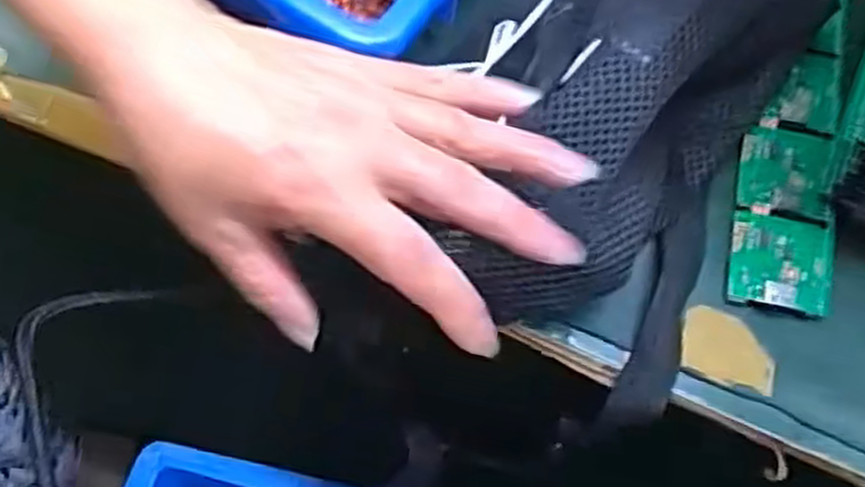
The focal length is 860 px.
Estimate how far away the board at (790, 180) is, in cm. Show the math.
Endpoints: (737, 172), (830, 172)
Actual size ~ 4.4 cm
Apparent size = 830 - 737 = 93 px
Depth = focal length * actual size / apparent size = 860 * 4.4 / 93 = 40.7 cm
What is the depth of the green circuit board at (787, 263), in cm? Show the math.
Endpoints: (728, 255), (832, 273)
Actual size ~ 4.9 cm
Apparent size = sqrt((832 - 728)**2 + (273 - 255)**2) = 106 px
Depth = focal length * actual size / apparent size = 860 * 4.9 / 106 = 39.8 cm
